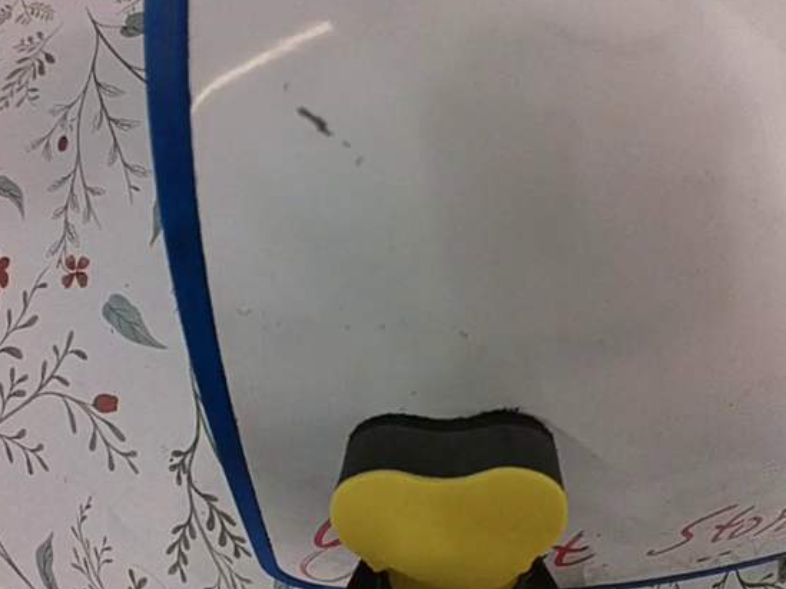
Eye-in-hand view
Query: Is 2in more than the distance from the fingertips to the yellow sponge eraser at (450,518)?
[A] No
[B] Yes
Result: B
